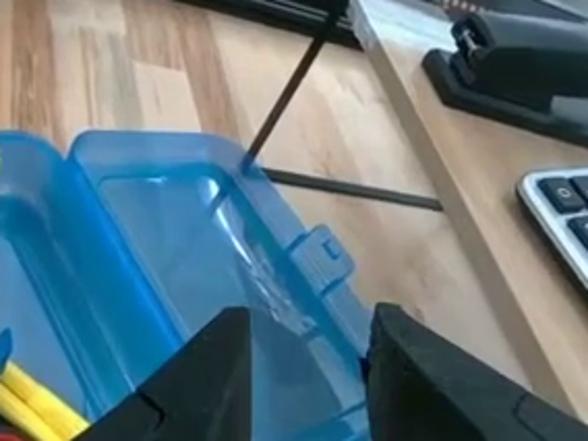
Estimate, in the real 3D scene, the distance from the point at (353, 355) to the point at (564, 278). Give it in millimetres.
About 152 millimetres.
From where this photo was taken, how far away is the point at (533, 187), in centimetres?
About 29.0 centimetres.
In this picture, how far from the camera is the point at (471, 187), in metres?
About 0.295 metres.
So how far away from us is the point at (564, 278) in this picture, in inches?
About 10.9 inches.
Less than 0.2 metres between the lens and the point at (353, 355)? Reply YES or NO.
NO.
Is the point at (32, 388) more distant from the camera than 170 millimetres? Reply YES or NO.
YES.
